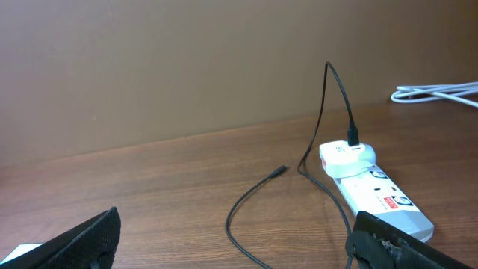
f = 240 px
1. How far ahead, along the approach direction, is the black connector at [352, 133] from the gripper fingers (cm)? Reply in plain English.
Ignoring sideways offset, the black connector at [352, 133] is ahead of the fingertips along the gripper's axis by 23.9 cm.
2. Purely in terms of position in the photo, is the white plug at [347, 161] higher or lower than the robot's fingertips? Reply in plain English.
In the photo, the white plug at [347, 161] appears higher than the robot's fingertips.
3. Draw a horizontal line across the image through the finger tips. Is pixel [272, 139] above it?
Yes.
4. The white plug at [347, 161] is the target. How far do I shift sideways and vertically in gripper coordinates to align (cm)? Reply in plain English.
Aligning the claw with the white plug at [347, 161] in the gripper's own frame takes 15.0 cm right and 9.9 cm down.
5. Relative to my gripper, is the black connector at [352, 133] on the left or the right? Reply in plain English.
The black connector at [352, 133] lies to the gripper's right.
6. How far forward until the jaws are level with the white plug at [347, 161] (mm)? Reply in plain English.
Along the tool axis, the white plug at [347, 161] sits beyond the tool tip by 214 mm.
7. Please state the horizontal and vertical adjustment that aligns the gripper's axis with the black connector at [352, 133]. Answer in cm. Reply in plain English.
To center the black connector at [352, 133] on the tool axis, the gripper moves 16.2 cm right and 6.9 cm down.
